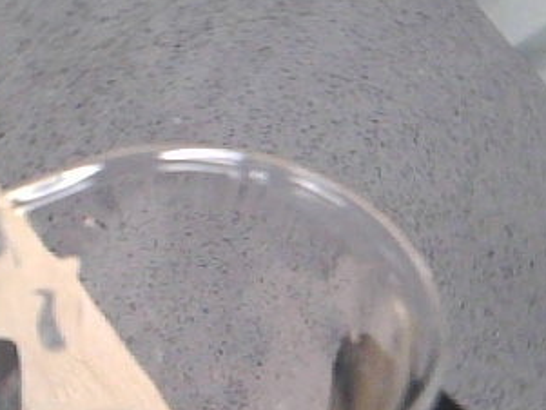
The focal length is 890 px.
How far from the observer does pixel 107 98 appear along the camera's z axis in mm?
388

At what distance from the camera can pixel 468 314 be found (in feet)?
1.47

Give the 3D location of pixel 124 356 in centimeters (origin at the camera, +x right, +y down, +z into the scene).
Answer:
(-3.6, 3.7, 21.5)

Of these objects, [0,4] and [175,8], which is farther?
[175,8]

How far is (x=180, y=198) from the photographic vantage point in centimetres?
10.1

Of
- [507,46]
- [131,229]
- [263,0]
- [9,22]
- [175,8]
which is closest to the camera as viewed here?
[131,229]

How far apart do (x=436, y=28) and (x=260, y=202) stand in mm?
437

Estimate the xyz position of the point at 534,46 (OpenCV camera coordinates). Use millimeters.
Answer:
(159, -98, 560)

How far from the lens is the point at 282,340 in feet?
0.37

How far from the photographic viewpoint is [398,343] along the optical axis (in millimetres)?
105

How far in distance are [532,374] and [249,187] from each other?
1.251 feet

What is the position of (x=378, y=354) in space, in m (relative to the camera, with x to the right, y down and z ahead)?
(0.013, 0.018, 0.113)

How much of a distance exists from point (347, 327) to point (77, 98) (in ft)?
0.97

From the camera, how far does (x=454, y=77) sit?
511 mm

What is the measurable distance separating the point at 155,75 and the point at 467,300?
18.8 cm

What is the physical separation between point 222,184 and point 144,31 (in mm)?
324

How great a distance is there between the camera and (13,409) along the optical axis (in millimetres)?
91

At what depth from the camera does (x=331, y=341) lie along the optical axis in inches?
4.27

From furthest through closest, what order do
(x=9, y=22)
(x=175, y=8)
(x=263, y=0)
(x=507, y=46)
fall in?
(x=507, y=46) > (x=263, y=0) > (x=175, y=8) > (x=9, y=22)

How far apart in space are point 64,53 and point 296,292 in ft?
0.99

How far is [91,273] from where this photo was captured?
0.353 feet

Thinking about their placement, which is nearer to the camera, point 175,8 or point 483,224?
point 175,8

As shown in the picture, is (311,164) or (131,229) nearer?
(131,229)
